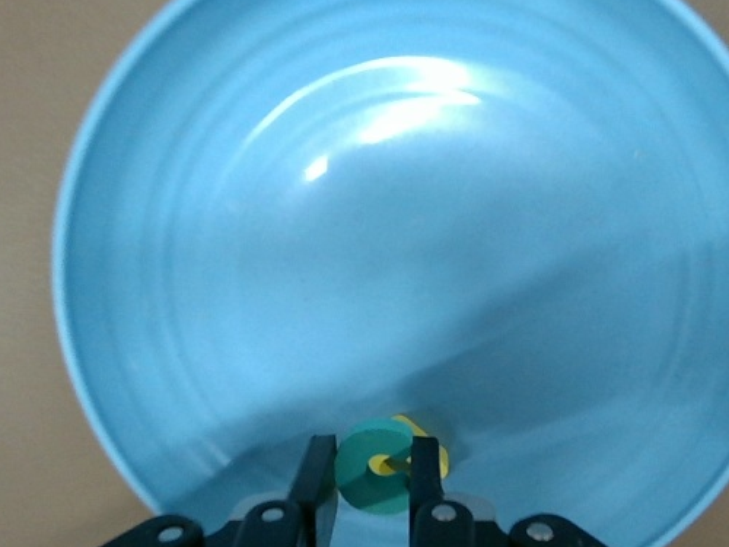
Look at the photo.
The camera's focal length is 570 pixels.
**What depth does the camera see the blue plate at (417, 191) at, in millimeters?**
162 millimeters

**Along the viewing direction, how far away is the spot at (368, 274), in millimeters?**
169 millimeters

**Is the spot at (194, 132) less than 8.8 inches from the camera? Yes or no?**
yes

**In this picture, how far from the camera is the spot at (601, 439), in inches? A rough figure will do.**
7 inches

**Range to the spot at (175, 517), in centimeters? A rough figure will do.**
12 centimeters

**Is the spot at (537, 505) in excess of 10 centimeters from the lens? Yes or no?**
yes

